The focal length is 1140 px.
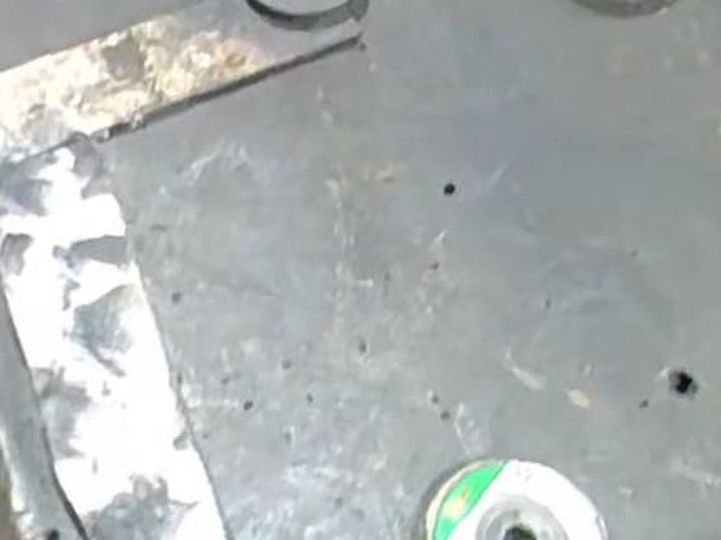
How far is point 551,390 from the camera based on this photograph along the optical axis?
554mm

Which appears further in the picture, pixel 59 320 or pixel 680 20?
pixel 680 20

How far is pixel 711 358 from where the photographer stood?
56.4 centimetres

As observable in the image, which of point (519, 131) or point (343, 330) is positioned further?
point (519, 131)

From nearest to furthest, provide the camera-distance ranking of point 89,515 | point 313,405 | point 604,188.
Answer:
1. point 89,515
2. point 313,405
3. point 604,188

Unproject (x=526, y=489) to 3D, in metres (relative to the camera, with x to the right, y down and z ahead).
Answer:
(0.075, 0.099, 0.519)

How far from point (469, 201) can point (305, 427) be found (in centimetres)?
15.3

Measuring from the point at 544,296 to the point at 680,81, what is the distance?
16.3cm

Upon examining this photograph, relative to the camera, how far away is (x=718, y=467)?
54.1 cm

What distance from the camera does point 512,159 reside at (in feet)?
2.01

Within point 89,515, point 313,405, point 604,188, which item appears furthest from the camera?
point 604,188

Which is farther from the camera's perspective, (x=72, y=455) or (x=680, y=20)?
(x=680, y=20)

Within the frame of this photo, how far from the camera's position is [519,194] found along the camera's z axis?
60.0 cm

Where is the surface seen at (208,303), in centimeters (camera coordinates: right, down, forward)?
(-7.6, 1.7, 56.8)

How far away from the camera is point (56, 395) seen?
516mm

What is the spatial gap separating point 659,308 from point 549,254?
0.06 m

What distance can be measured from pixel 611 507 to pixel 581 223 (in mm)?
149

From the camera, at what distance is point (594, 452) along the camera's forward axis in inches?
21.26

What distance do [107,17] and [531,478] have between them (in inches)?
13.82

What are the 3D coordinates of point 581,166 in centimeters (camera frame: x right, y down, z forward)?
(11.8, -5.5, 60.8)

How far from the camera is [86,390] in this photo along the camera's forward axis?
517 mm

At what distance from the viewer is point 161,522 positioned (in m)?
0.49

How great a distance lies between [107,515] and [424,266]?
0.20 m
